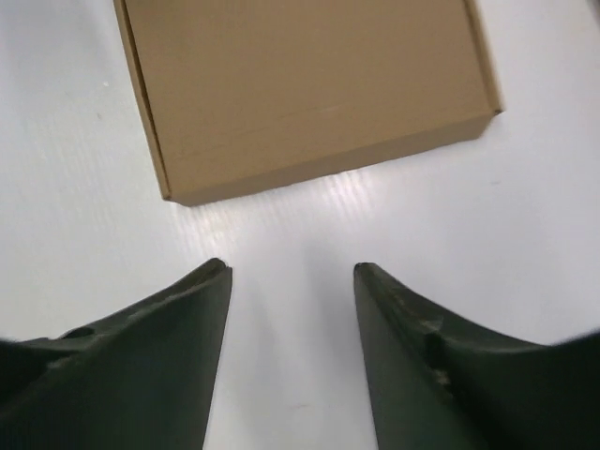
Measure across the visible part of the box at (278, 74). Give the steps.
True size ≈ 19.7 cm
Edges: (139, 106), (480, 29)
Apparent size = sqrt((480 - 139)^2 + (106 - 29)^2) = 350 px
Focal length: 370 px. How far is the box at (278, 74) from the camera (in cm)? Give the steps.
Depth = focal length * true size / apparent size = 370 * 19.7 / 350 = 20.8 cm
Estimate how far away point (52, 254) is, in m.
0.26
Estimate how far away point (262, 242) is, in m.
0.24
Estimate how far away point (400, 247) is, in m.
0.24
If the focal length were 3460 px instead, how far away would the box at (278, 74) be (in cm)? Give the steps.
Depth = focal length * true size / apparent size = 3460 * 19.7 / 350 = 194.7 cm
